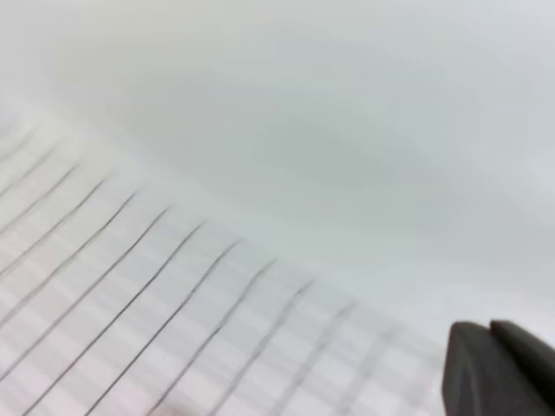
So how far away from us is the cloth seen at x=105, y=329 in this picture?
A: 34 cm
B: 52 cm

B

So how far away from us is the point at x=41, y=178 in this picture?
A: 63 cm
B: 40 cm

A

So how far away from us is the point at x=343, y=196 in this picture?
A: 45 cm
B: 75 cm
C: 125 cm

A

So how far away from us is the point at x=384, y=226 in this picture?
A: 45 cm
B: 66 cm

A

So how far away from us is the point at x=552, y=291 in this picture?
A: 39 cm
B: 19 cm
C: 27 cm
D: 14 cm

A

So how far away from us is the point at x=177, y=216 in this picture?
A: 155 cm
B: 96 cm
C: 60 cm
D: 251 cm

C

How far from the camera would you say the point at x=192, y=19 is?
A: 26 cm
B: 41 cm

B

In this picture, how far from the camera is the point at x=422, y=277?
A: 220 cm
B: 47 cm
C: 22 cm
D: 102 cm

B

